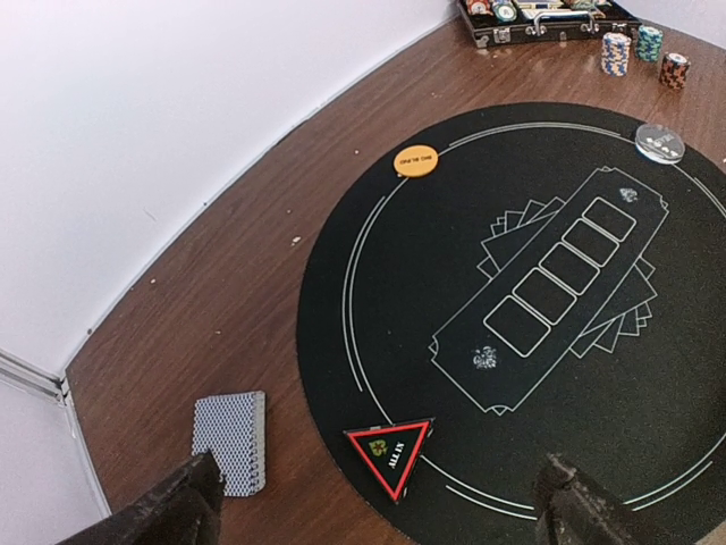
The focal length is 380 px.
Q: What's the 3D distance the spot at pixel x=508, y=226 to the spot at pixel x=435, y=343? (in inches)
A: Approx. 5.1 in
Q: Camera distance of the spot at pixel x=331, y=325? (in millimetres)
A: Approx. 332 mm
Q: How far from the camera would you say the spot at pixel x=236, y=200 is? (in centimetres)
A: Approx. 47.3 cm
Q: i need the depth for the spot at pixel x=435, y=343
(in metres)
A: Approx. 0.296 m
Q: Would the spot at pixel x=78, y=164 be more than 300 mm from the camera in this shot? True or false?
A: True
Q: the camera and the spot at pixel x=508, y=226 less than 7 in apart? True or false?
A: False
